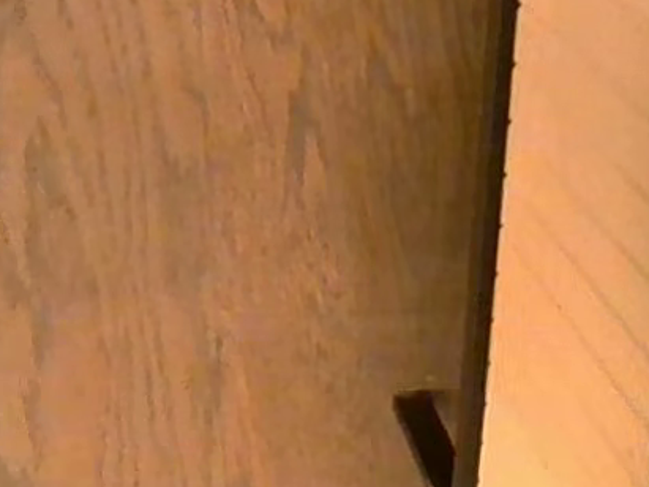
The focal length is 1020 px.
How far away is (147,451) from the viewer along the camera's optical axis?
0.53 m

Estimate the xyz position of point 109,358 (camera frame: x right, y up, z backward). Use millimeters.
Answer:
(-103, -54, -489)

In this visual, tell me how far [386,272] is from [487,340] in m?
0.11

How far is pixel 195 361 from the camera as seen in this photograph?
19.80 inches

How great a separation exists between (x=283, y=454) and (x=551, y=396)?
23.5 centimetres

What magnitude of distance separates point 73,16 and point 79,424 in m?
0.21

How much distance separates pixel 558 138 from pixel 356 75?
5.95 inches

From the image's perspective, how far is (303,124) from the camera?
0.45 metres

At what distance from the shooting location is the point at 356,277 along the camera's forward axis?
19.65 inches

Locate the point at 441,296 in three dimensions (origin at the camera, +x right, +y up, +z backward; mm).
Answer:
(58, -26, -519)

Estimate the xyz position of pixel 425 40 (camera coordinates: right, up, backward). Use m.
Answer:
(0.043, 0.089, -0.439)

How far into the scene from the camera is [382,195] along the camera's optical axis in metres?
0.48

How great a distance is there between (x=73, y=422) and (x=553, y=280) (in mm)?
274

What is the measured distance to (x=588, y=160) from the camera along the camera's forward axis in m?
0.29

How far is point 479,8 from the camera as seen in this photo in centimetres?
43.6

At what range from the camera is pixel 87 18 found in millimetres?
398

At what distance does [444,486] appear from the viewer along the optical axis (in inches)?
19.82

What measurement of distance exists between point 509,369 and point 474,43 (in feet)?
0.49
